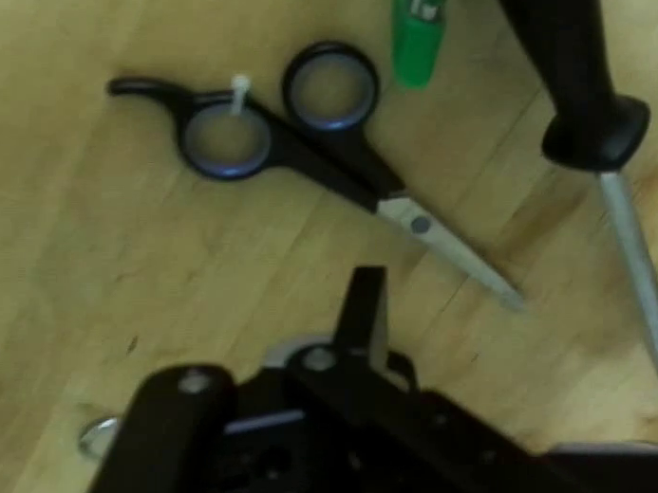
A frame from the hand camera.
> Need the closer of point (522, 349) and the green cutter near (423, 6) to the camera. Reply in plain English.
The green cutter near (423, 6), by the look of it.
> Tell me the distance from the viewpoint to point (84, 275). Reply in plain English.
It's about 0.240 metres away.
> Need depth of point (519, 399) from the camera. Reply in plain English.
It's 0.321 metres away.
